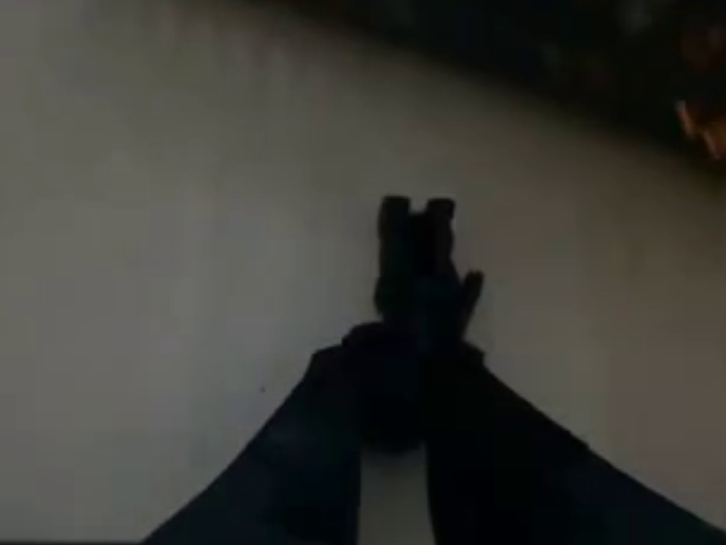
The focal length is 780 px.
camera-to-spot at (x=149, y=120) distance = 11.6 centimeters
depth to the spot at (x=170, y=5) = 12.2 centimeters
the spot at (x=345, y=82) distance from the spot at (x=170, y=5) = 3.1 centimeters
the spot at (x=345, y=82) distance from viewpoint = 12.0 centimeters
